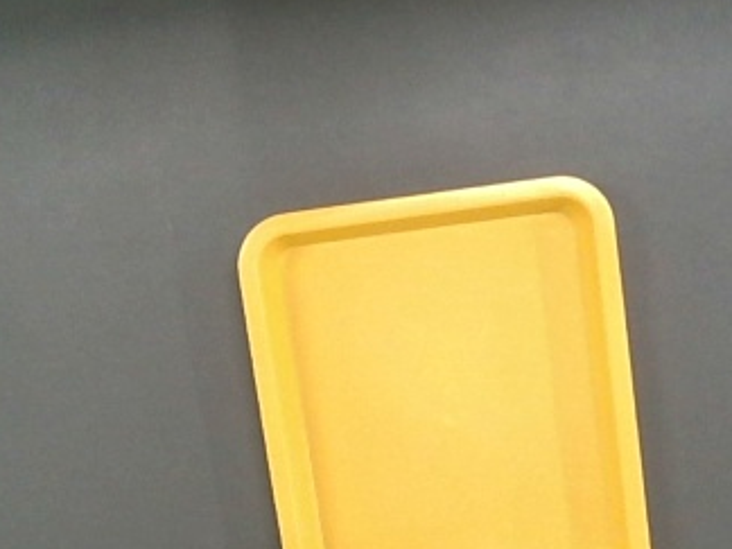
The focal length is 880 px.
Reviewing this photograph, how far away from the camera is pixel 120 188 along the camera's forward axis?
0.661 m

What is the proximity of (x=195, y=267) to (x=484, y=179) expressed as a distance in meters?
0.222

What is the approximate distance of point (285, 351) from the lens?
2.096ft

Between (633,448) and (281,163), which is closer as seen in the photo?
(633,448)

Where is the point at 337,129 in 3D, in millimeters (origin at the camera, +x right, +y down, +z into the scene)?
(-20, -104, 646)

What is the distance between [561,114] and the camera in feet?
2.077

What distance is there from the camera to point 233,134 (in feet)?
2.142

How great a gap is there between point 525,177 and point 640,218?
89 millimetres

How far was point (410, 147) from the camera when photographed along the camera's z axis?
0.642 metres

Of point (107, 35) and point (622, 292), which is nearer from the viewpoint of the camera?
point (622, 292)

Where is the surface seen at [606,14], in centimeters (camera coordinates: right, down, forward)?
(17.2, -18.5, 62.9)

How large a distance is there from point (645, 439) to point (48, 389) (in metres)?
0.451

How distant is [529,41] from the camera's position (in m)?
0.634

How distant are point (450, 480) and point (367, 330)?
0.128 meters

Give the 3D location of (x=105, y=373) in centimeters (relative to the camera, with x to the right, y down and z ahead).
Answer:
(-19.6, 7.6, 66.7)

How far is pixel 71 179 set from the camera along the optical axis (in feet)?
2.180

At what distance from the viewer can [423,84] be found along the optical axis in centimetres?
64.1

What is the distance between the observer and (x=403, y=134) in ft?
2.108

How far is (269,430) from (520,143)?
27.4cm

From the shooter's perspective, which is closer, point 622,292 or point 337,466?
point 622,292

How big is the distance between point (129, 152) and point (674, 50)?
1.314 feet
